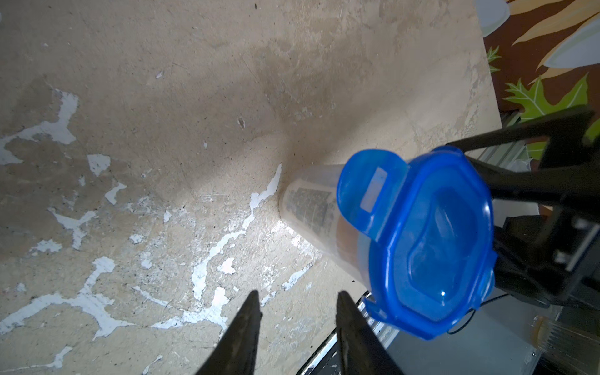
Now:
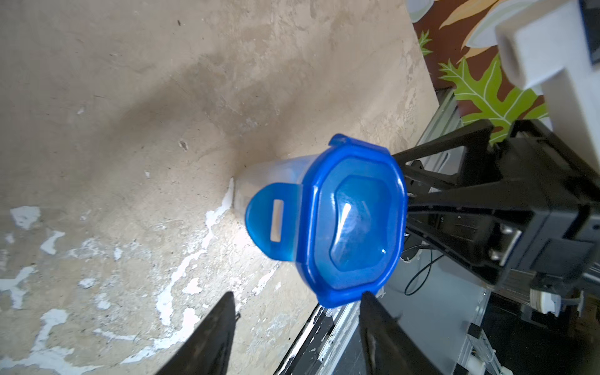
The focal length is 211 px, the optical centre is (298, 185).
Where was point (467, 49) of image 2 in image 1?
[544, 69]
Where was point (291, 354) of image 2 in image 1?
[310, 364]
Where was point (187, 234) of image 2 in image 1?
[231, 211]
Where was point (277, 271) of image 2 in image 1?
[309, 270]
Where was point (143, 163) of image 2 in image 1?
[203, 133]
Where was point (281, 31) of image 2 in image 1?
[348, 27]
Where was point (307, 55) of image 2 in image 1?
[370, 53]
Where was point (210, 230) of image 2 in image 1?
[252, 212]
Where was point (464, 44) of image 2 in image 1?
[541, 63]
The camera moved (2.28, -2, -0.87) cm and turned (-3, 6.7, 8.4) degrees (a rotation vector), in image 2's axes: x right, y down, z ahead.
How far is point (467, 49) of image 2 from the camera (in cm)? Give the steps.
Same point in image 1: (544, 69)
Lens distortion: small, but non-square pixels can throw off triangulation
Depth by eye: about 40.8 cm
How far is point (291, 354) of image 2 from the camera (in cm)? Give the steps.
Same point in image 1: (310, 364)
Lens distortion: small, but non-square pixels can throw off triangulation
Depth by eye: about 27.3 cm
